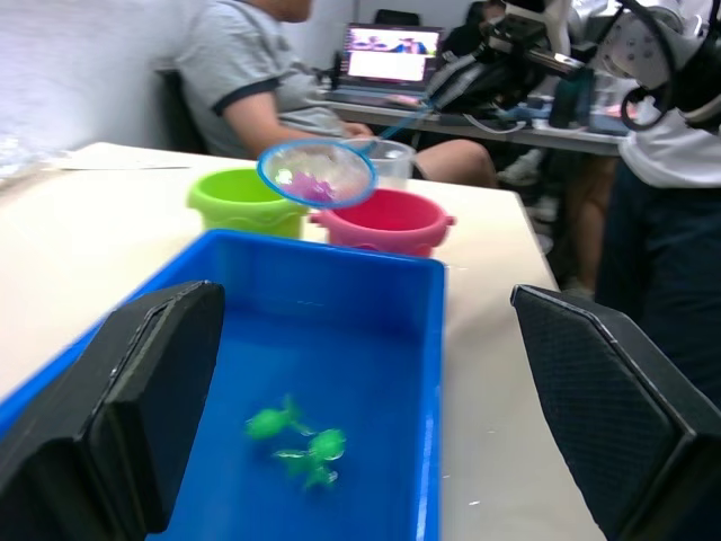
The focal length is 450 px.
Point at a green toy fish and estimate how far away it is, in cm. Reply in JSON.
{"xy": [268, 423], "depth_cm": 26.1}
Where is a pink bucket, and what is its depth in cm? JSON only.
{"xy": [399, 222], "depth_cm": 45.1}
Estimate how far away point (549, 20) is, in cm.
33.6
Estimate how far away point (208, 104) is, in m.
1.005
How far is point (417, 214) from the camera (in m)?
0.442
